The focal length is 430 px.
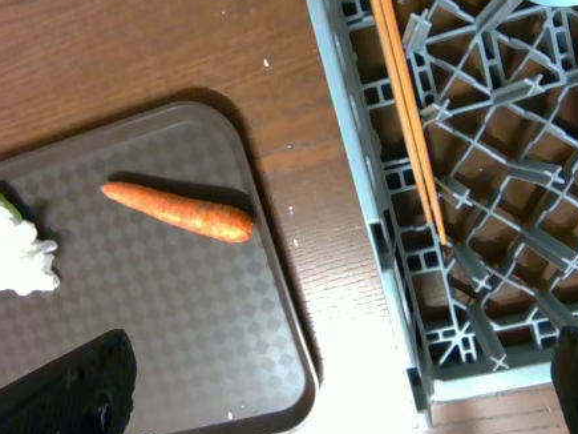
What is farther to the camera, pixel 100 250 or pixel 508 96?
pixel 100 250

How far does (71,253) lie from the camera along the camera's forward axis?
41.9 cm

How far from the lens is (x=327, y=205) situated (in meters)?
0.36

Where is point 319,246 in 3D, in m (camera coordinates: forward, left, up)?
(0.367, -0.027, -0.025)

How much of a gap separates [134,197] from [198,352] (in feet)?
0.49

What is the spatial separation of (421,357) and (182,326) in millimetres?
218

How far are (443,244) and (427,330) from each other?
7.2cm

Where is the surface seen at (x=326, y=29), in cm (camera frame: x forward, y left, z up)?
(23.9, -2.1, 10.5)

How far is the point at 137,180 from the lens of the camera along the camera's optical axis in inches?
15.38

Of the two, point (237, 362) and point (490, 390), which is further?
point (237, 362)

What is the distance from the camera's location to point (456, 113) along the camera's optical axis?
304 millimetres

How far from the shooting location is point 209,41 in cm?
35.7

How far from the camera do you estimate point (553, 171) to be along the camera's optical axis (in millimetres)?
244

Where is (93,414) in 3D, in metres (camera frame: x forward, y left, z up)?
(0.089, 0.038, -0.039)

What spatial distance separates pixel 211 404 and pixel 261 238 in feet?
0.55

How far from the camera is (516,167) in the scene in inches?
11.40

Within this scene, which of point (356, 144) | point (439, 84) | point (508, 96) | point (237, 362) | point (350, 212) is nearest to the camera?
point (356, 144)

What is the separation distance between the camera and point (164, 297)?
0.41 m

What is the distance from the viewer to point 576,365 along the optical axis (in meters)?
0.08

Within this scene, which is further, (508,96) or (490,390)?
(490,390)

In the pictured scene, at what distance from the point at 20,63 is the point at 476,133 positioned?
0.39 metres

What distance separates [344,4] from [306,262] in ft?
0.68

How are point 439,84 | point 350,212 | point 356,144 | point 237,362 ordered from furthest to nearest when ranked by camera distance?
point 237,362 > point 350,212 > point 439,84 > point 356,144
